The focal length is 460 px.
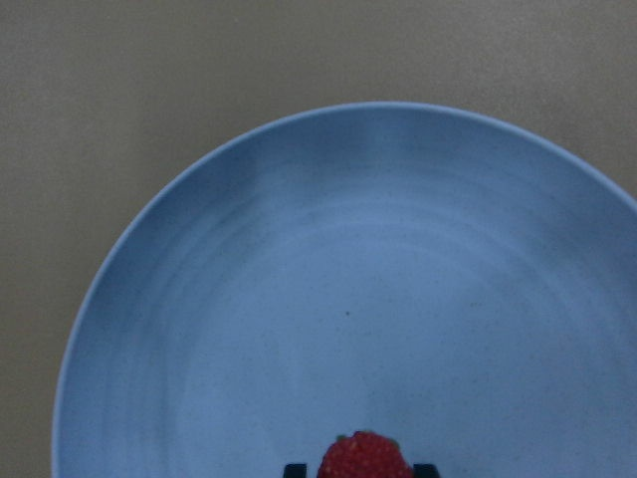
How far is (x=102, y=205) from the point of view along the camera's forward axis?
8.36 inches

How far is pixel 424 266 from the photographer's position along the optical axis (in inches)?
6.99

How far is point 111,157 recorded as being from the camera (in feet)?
0.708

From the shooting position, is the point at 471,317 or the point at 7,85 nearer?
the point at 471,317

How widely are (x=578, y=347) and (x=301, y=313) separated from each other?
0.102 m

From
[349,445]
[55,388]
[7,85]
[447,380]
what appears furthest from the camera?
[7,85]

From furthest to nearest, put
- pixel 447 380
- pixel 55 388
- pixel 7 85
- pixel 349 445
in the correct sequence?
pixel 7 85 > pixel 55 388 > pixel 447 380 > pixel 349 445

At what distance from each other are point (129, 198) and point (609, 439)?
21.2 cm

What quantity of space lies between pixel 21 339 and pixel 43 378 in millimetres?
22

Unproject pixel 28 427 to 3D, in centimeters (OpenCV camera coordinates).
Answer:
(-12.8, 8.3, 20.1)

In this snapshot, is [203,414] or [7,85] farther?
[7,85]

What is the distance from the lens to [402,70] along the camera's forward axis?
0.196 meters

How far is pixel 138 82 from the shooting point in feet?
0.723

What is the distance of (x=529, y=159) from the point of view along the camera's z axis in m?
0.160

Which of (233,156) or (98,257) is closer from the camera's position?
(233,156)

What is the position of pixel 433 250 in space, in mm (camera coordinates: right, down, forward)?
(44, 5, 179)

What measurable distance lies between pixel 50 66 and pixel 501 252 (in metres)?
0.232

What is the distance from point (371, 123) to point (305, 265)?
0.061 meters

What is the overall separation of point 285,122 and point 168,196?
51 mm

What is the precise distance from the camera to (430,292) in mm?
176

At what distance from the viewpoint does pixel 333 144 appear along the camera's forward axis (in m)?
0.173

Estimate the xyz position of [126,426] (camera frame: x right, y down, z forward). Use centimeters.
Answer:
(-7.3, 7.2, 17.5)

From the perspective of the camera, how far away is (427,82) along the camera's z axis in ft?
0.633
